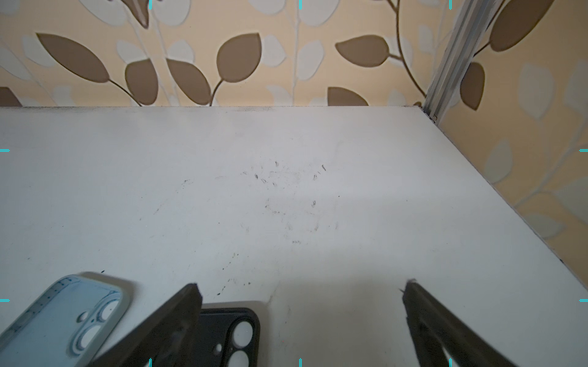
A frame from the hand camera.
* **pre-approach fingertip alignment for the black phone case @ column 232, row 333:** 53 mm left, 86 mm down.
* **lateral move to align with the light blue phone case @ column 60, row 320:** 197 mm left.
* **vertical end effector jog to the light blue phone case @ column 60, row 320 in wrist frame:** 86 mm down.
